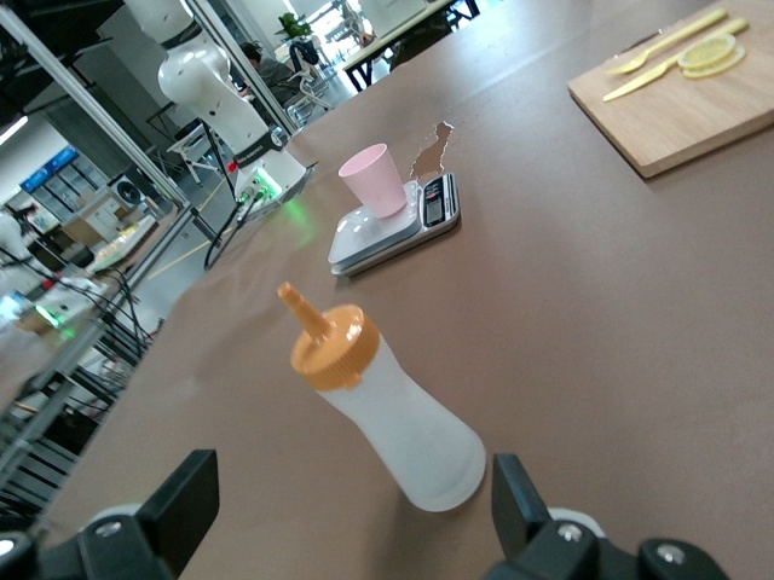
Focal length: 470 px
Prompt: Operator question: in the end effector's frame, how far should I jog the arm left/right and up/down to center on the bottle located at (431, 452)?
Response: right 3.7cm and down 5.4cm

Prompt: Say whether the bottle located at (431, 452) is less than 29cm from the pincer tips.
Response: yes

